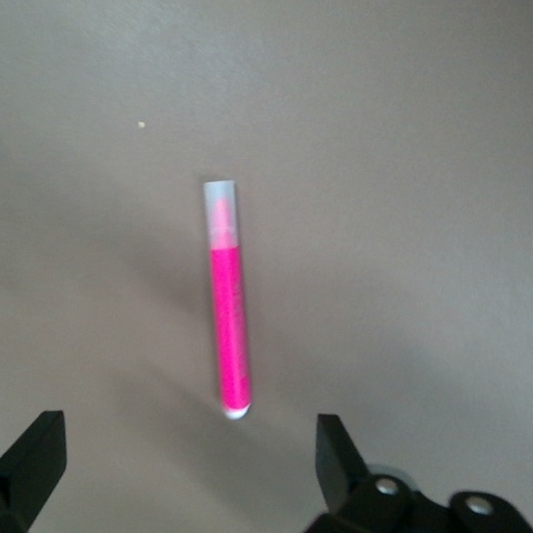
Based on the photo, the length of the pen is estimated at 13 cm.
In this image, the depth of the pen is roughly 23 cm.
